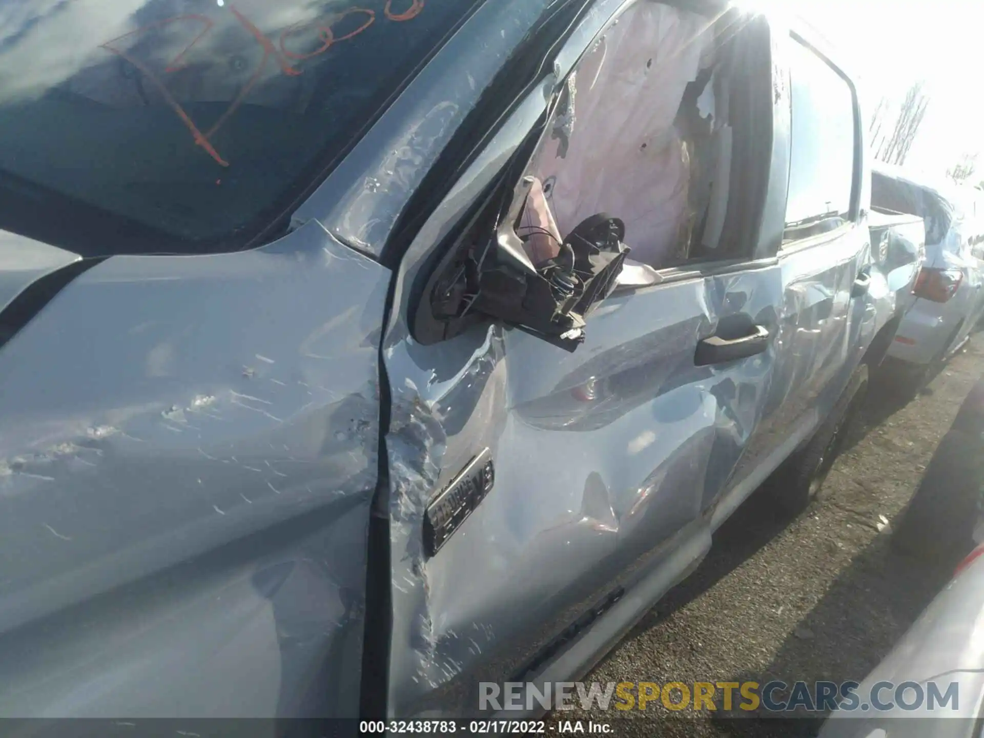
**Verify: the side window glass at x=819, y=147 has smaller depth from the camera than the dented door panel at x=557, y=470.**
No

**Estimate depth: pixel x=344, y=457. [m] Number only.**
1.479

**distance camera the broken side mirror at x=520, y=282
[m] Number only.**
1.604

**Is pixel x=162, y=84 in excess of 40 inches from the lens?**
Yes

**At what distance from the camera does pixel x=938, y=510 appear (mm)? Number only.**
3235

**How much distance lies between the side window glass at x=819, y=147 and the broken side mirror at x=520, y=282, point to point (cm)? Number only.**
144.3

